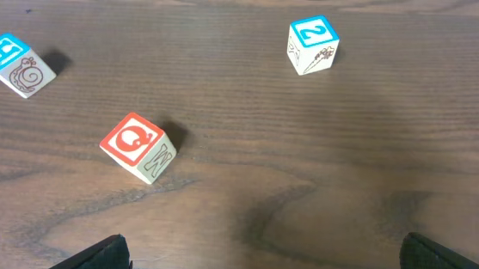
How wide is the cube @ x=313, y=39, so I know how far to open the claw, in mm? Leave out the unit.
42

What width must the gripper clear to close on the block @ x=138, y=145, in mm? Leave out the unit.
40

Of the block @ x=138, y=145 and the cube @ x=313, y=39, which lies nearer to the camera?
block

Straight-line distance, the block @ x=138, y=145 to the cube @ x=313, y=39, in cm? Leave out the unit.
14.4

